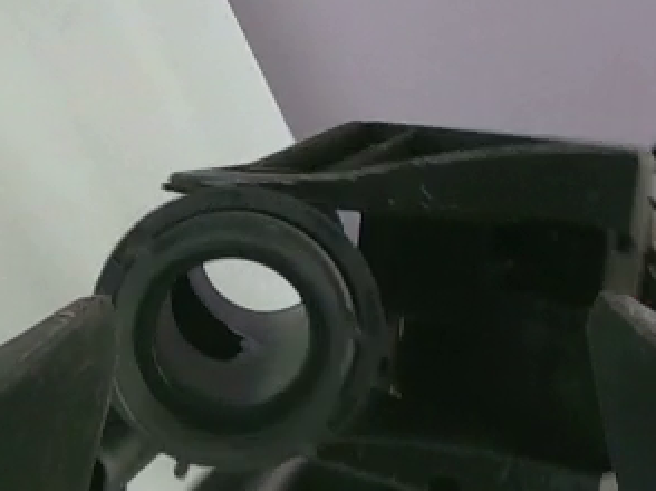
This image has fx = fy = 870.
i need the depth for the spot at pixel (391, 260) roughly 0.271 m
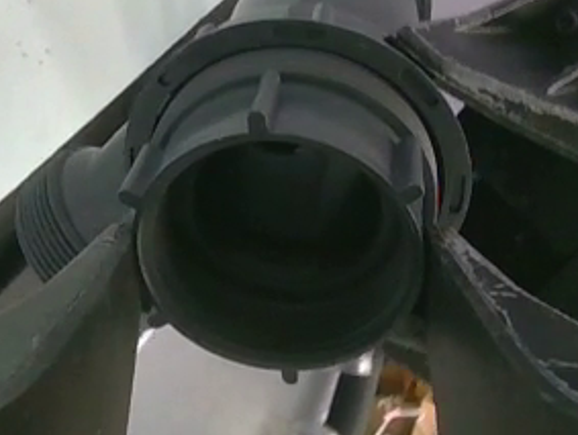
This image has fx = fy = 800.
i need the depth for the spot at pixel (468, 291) roughly 0.110 m
